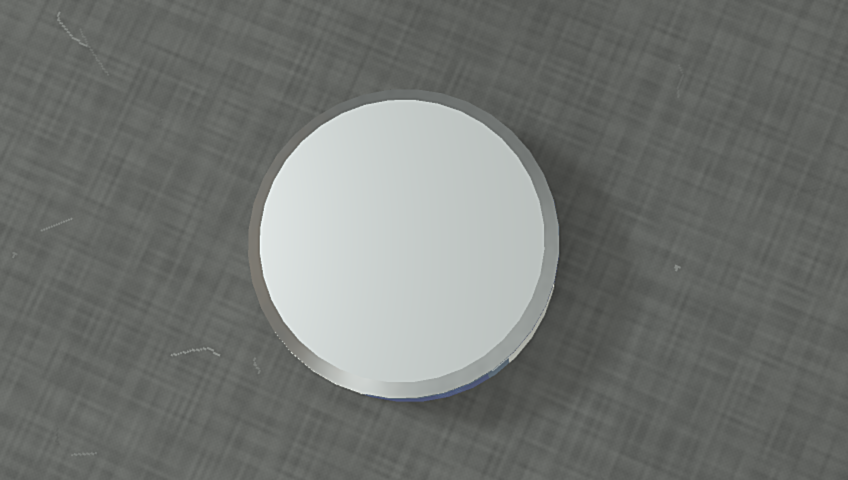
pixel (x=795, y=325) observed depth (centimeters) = 40.8
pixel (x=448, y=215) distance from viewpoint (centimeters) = 38.4
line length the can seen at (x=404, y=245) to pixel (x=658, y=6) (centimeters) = 11.1
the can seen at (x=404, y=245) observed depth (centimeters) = 38.4
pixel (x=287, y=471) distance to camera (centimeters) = 41.2
